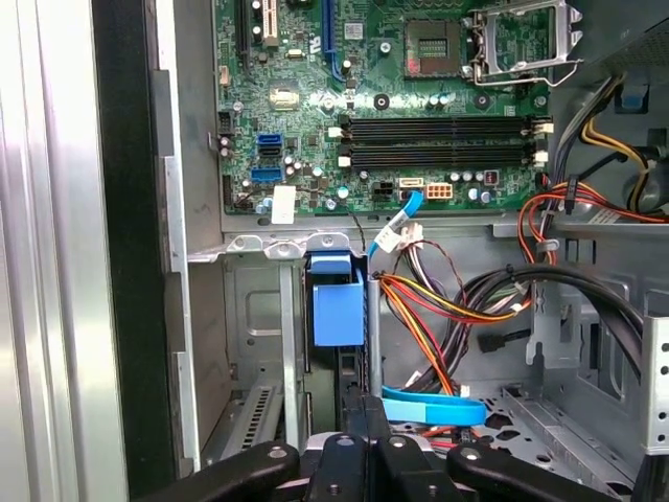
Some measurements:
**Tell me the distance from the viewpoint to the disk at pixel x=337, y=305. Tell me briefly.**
17.2 cm from the camera.

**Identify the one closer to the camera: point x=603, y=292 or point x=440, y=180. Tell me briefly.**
Point x=603, y=292 is closer to the camera.

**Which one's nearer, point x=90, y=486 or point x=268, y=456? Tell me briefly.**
Point x=268, y=456 is closer.

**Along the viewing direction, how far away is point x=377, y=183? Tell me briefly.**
Approximately 29.7 cm.

